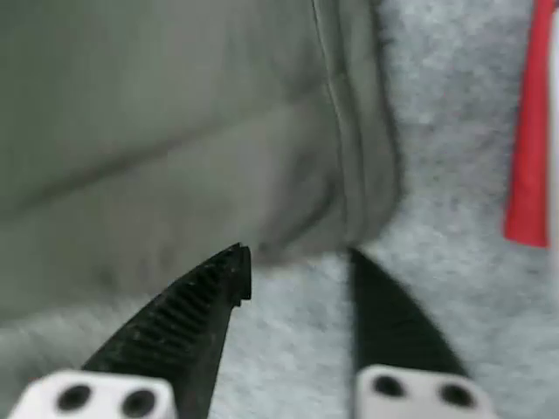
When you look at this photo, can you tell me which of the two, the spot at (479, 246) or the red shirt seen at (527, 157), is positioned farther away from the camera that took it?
The spot at (479, 246)
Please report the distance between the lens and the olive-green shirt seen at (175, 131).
~151 mm
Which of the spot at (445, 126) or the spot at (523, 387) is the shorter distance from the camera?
The spot at (445, 126)
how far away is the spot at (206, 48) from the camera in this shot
~137 mm
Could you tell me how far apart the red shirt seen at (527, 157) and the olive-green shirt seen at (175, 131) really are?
~120 mm
